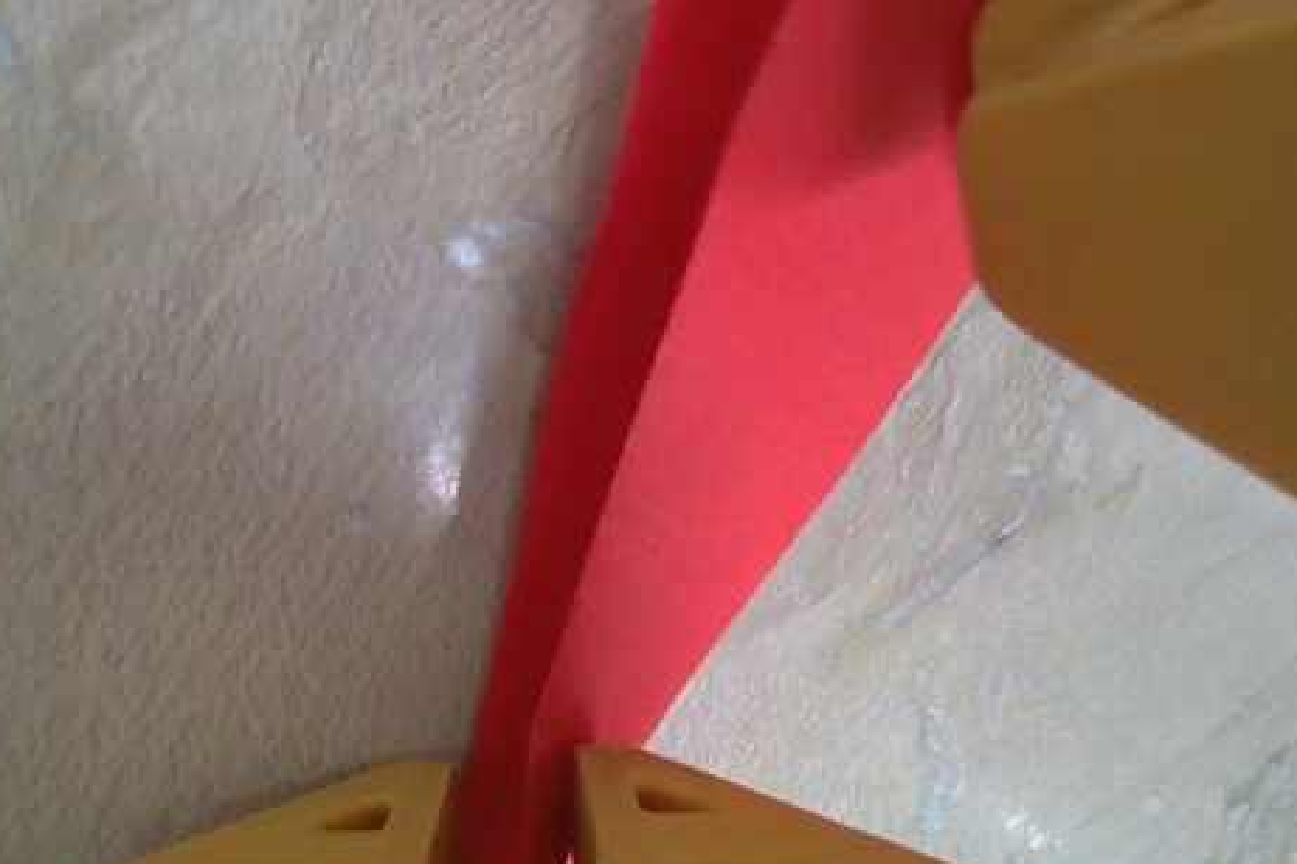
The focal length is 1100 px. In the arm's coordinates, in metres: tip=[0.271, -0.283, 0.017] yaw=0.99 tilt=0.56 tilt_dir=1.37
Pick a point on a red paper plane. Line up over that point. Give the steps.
Red paper plane: at (789, 291)
Going straight down, the gripper lands at: (504, 795)
Gap right in the image: about 0.022 m
Gap up in the image: about 0.042 m
Image right, in the arm's axes = (cos(yaw), sin(yaw)) = (cos(0.99), sin(0.99)) = (0.549, 0.836)
Image up, in the arm's axes = (-sin(yaw), cos(yaw)) = (-0.836, 0.549)
Move = gap right * image right + gap up * image up = 0.022 * (0.549, 0.836) + 0.042 * (-0.836, 0.549) = (-0.023, 0.041) m
Target = tip + move = (0.271, -0.283) + (-0.023, 0.041) = (0.248, -0.242) m
Distance to move = sqrt((-0.023)^2 + 0.041^2) = 0.047 m
Lined up before moving (within 0.02 m)? 0.047 >= 0.02, so no
